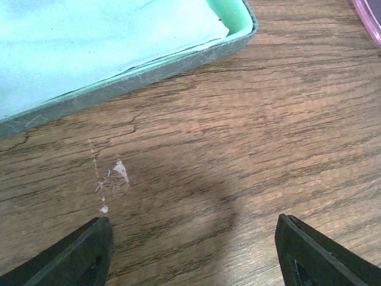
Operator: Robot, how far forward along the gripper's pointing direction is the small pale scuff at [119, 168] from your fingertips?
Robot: ~19 millimetres
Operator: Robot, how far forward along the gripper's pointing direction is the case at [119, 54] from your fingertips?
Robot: ~45 millimetres
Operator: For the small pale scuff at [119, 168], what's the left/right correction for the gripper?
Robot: left by 34 millimetres
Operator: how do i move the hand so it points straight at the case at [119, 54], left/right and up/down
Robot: left by 35 millimetres, up by 64 millimetres
